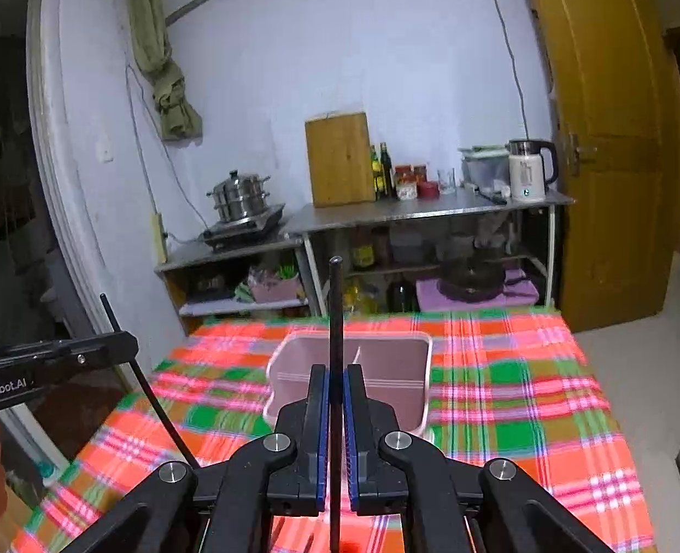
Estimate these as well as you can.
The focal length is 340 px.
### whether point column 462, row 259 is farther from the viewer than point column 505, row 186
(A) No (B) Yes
B

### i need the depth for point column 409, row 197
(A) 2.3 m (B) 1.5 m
B

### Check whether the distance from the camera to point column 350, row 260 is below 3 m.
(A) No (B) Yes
B

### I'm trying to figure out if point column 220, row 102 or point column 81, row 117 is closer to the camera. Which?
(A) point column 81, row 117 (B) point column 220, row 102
A

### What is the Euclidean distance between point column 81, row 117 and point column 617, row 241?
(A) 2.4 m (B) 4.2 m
A

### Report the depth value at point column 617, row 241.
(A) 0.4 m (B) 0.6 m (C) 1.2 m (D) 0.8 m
C

